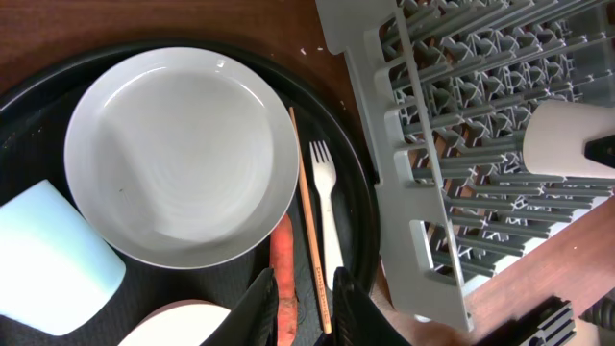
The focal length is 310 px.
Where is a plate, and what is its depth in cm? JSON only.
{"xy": [183, 150], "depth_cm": 27.6}
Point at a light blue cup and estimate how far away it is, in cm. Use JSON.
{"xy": [62, 269], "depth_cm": 19.1}
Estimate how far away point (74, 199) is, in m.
0.23
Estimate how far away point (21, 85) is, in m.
0.22
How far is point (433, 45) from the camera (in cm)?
40.2
